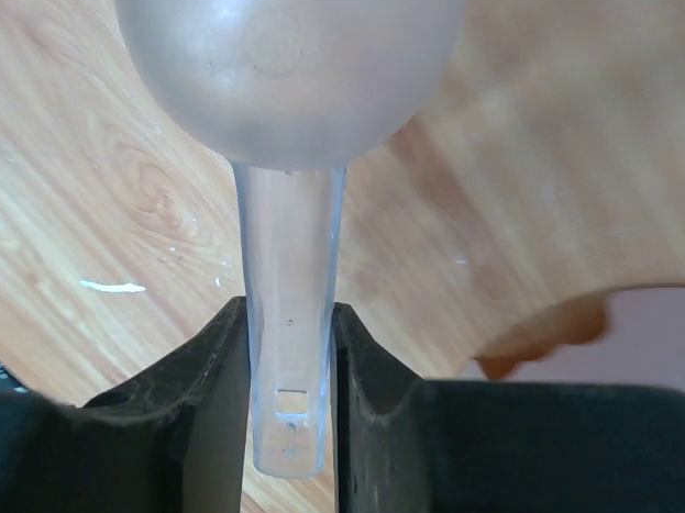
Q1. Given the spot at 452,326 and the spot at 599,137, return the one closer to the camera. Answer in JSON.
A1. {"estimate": "spot at 599,137"}

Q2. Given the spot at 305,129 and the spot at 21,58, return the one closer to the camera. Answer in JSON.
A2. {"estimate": "spot at 305,129"}

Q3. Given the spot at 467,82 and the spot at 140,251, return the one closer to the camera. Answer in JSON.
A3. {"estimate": "spot at 467,82"}

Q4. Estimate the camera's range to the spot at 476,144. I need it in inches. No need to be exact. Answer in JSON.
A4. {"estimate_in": 7}

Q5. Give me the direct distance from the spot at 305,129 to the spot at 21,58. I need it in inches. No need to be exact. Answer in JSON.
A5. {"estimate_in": 6}

